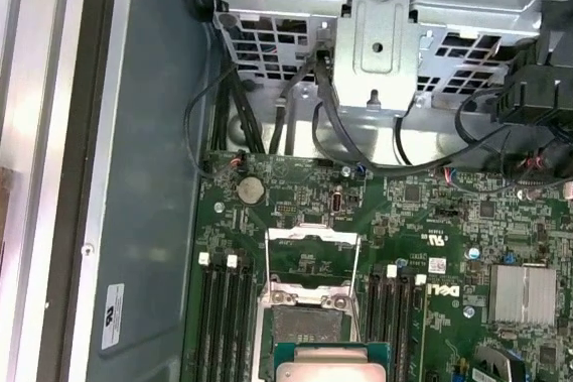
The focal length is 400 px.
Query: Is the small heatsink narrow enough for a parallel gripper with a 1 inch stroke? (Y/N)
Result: N.
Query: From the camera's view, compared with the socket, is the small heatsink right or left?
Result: Right.
